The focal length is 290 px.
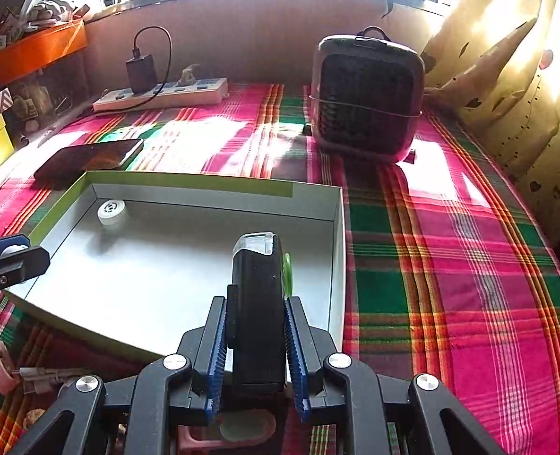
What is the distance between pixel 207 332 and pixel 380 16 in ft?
2.022

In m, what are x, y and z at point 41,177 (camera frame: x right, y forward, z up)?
(-0.320, 0.291, 0.070)

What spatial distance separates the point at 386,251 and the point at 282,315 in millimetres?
146

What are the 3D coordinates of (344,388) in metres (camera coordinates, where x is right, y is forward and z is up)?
(0.019, 0.070, -0.044)

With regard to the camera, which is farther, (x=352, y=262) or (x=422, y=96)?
(x=422, y=96)

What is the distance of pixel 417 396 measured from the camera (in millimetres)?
62

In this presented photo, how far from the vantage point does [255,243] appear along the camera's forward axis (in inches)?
4.74

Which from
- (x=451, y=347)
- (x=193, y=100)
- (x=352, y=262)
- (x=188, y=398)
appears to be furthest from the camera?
(x=193, y=100)

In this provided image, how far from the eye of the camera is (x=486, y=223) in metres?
0.249

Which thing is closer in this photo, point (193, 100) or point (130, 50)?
point (193, 100)

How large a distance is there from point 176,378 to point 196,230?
0.555 feet

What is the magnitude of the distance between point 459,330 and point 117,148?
0.401m

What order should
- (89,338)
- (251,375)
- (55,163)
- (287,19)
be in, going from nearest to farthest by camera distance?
1. (251,375)
2. (89,338)
3. (55,163)
4. (287,19)

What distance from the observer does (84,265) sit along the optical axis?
0.199 metres

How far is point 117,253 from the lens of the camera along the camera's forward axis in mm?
210

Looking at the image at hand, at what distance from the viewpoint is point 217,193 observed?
0.236 meters

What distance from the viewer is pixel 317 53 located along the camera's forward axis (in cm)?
26.3

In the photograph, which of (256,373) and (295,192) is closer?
(256,373)

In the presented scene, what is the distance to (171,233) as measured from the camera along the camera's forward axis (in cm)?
22.7

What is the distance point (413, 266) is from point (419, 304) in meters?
0.033

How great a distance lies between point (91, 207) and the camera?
0.250 metres

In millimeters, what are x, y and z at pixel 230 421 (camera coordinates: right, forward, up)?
(-21, 114, -92)

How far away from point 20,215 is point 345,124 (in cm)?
39.3
